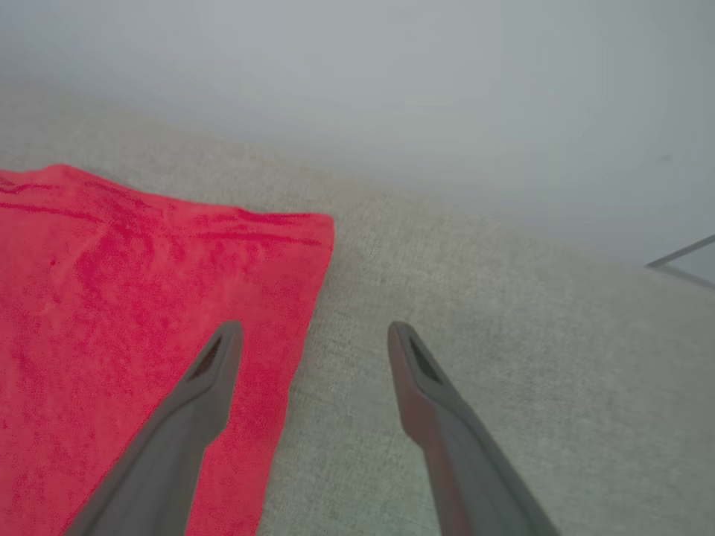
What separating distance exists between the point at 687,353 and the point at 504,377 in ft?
0.432

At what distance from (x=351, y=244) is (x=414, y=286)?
44 millimetres

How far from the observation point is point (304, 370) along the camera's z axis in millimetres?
190

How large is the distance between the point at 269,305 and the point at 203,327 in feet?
0.121

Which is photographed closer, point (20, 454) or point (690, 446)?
point (20, 454)

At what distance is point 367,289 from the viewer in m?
0.216

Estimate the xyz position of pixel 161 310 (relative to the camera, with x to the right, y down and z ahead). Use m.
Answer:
(-0.106, 0.024, 0.189)

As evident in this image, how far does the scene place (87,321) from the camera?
0.177 meters

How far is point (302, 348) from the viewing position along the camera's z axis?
0.194 meters

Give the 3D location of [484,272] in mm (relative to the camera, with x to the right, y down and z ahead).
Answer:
(75, 3, 234)

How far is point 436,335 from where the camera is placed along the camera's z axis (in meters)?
0.212

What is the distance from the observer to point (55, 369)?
164 mm

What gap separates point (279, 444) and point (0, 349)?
15.0cm

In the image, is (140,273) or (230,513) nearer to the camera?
(230,513)

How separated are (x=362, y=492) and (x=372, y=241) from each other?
13.2 centimetres

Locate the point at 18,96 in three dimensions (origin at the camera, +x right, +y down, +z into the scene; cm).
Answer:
(-25.3, -13.0, 23.9)

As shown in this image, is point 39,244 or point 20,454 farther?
point 39,244

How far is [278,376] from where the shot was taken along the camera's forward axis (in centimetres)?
18.6

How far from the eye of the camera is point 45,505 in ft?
0.467

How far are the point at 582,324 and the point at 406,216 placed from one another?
124 millimetres

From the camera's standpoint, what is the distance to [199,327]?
0.616 feet
